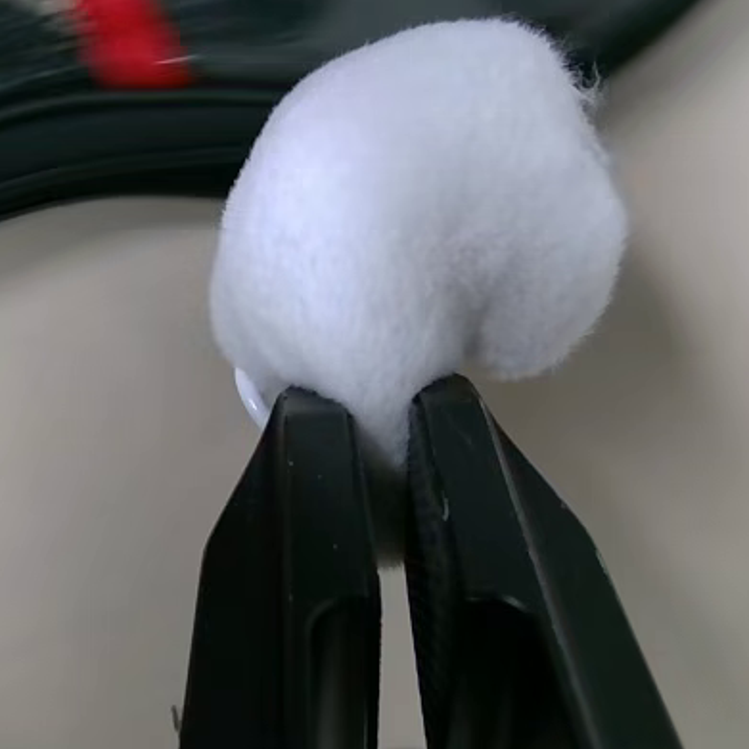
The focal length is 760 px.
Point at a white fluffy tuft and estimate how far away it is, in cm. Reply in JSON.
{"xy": [424, 225], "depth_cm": 7.8}
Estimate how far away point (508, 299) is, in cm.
8.5
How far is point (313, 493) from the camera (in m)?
0.07
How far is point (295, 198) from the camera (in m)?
0.08
